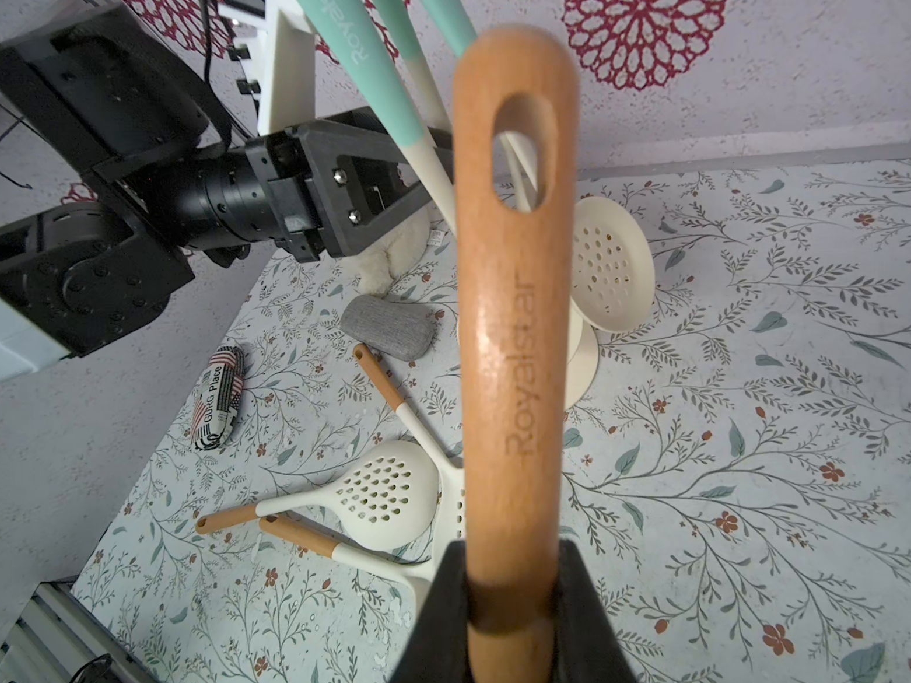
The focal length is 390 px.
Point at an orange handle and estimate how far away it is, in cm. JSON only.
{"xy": [276, 526], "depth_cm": 46.3}
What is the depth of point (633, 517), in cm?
35.6
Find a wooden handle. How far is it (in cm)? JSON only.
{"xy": [517, 76], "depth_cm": 5.8}
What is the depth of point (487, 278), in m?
0.06
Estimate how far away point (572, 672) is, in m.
0.06
